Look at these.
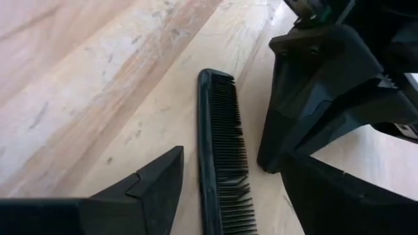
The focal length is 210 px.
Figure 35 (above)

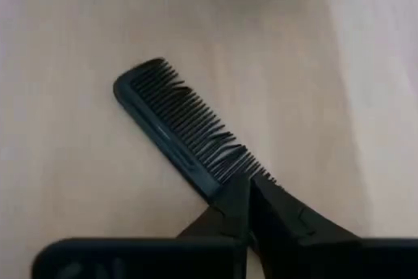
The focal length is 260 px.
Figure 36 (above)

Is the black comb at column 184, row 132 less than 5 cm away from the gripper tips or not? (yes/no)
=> Yes.
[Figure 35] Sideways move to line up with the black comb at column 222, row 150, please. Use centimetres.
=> Left: 0.3 cm.
